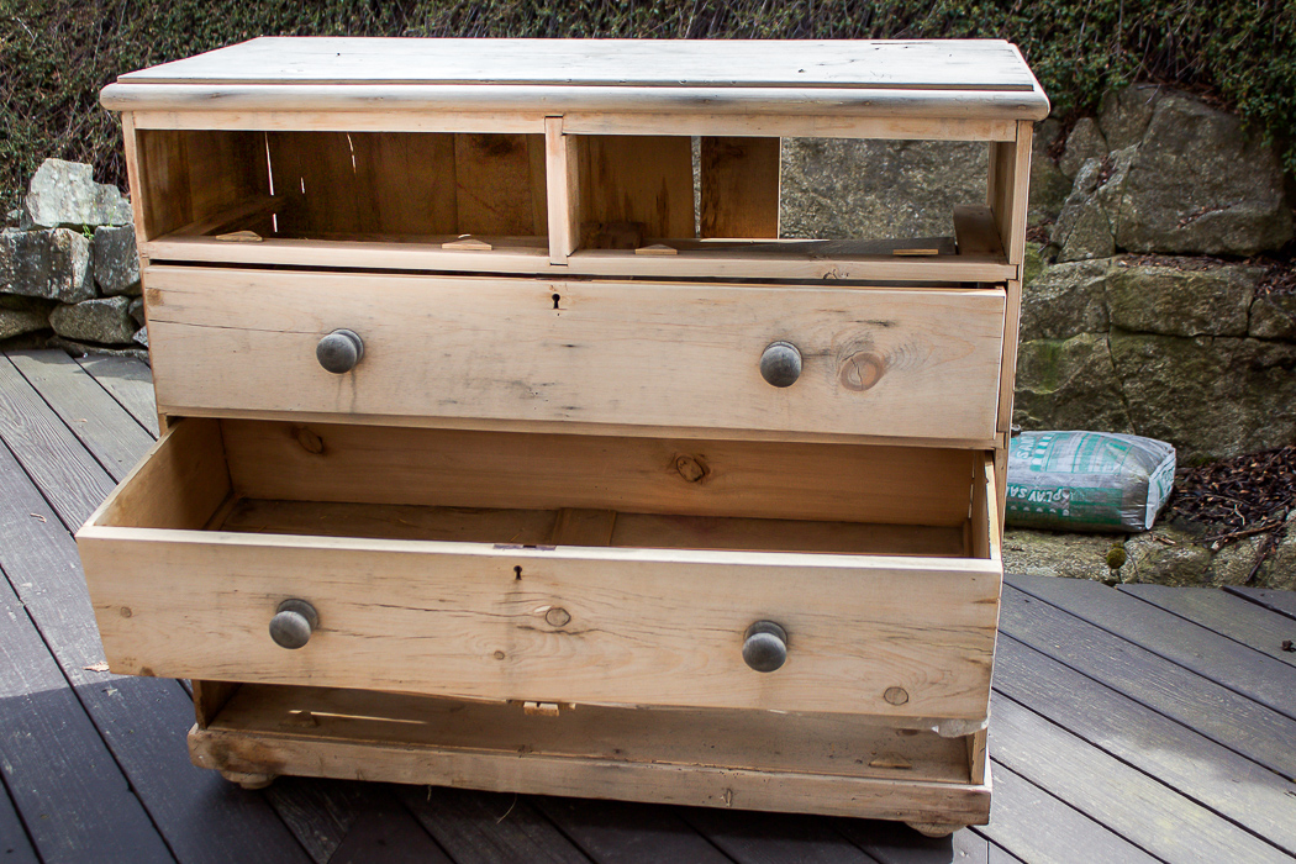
Is the wooden dresser's width bigger than 200 centimeters?
Answer: no
The dresser top at (610, 75), length end to end? Measure in centimeters. Tell me briefly.
Answer: Best guess, 95 centimeters.
Next: overall length of the drawer front at (553, 622). Measure in centimeters. Answer in a sentence.
Answer: It measures roughly 90 centimeters.
how far away is the open drawer at (558, 568) from the camera in this shot
Measure in centimeters. Tell me briefly.
Answer: About 150 centimeters from the camera.
How much length does the open drawer at (558, 568) have? Measure in centimeters. Answer in a sentence.
Answer: I make the open drawer at (558, 568) about 95 centimeters.
Distance between the open drawer at (558, 568) and the green and white bag at (1088, 480) please
Measure in centimeters. Tell me briefly.
Answer: Around 144 centimeters.
